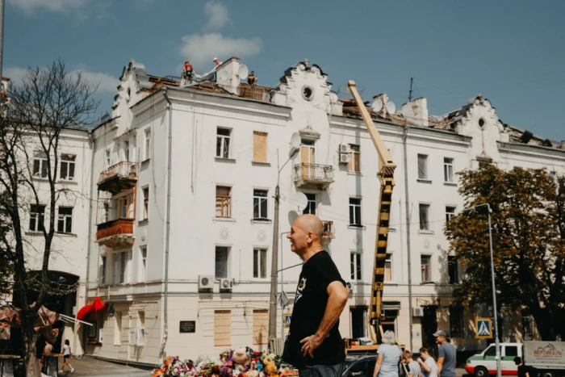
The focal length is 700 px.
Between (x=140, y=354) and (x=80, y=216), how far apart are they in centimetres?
1080

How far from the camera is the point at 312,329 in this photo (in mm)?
5918

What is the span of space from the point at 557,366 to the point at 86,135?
29.5m

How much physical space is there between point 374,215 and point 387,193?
673cm

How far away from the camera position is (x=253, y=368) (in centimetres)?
1268

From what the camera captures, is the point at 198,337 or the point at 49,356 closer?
the point at 49,356

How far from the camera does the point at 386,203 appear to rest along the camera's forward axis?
34312 mm

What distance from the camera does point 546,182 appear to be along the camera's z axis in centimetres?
3853

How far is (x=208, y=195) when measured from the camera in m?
35.5

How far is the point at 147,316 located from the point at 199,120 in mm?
10220

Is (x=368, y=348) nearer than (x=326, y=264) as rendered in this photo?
No

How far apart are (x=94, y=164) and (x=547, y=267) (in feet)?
88.8

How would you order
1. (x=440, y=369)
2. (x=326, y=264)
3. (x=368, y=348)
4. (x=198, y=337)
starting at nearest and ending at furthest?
(x=326, y=264)
(x=440, y=369)
(x=368, y=348)
(x=198, y=337)

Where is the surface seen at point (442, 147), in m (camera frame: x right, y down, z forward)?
(10.14, -2.61, 44.12)

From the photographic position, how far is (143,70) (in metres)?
39.6

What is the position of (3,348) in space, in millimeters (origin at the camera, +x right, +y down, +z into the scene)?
(-13443, 7704, 33594)

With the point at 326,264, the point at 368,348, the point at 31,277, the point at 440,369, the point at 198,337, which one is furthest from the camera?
the point at 198,337

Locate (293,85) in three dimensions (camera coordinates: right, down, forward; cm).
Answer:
(61, -575, 3909)

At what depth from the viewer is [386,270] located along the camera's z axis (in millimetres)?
40438

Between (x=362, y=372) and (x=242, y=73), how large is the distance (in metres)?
24.9

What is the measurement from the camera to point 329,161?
39281 millimetres

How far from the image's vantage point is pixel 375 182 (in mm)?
41062

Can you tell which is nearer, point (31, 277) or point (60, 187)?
point (31, 277)
